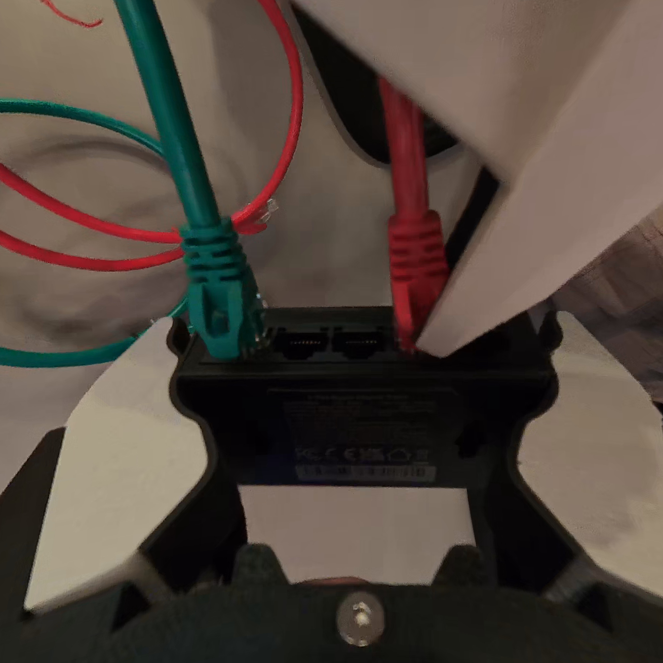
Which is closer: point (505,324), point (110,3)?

point (505,324)

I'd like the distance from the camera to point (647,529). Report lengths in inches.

approximately 2.3 inches

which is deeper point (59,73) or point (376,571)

point (376,571)

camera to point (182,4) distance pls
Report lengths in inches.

approximately 9.5 inches

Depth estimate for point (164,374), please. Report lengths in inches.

approximately 3.9 inches

